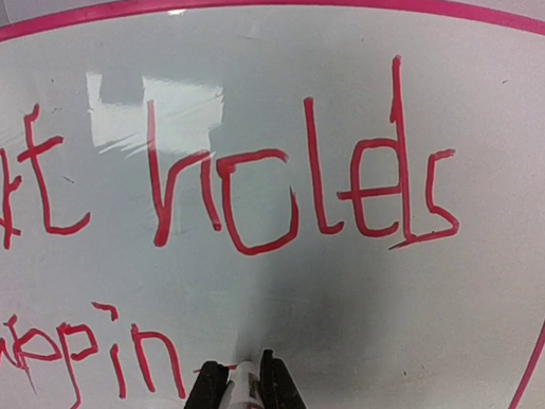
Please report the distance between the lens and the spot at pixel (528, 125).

12 centimeters

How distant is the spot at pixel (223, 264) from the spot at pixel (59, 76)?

9 centimeters

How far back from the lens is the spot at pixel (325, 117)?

11 centimeters

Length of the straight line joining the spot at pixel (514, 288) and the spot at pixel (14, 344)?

23 centimeters

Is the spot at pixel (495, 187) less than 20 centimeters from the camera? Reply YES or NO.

YES

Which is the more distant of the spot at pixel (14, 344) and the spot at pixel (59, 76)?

The spot at pixel (14, 344)

